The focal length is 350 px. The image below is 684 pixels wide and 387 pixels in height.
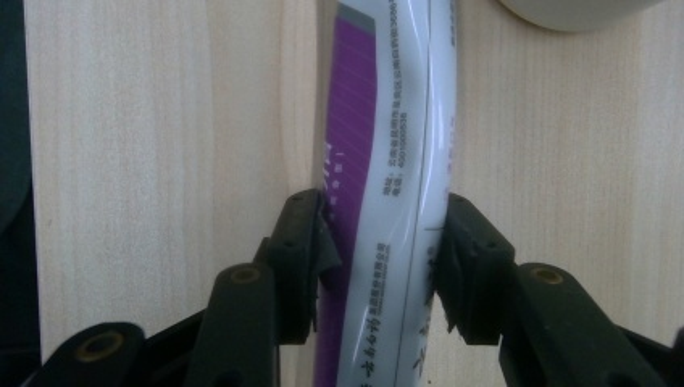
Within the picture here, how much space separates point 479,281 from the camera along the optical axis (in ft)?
0.225

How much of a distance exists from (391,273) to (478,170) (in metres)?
0.060

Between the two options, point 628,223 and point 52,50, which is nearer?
point 52,50

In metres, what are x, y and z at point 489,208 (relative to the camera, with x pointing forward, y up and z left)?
(0.120, -0.005, -0.051)

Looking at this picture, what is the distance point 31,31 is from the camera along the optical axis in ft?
0.331

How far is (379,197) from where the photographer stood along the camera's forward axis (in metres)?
0.076

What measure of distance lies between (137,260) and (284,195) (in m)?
0.050

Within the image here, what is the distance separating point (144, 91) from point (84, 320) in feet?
0.244

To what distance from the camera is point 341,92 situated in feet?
0.268

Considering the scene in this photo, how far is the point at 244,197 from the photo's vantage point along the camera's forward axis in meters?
0.111

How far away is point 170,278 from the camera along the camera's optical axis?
11.1cm

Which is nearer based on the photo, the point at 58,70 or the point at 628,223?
the point at 58,70

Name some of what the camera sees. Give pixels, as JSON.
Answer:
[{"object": "white mug", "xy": [576, 8]}]

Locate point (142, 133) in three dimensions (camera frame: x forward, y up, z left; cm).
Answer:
(10.6, 1.8, 6.0)

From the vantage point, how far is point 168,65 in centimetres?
10.5

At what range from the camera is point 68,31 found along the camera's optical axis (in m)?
0.102

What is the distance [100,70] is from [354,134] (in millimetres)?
82
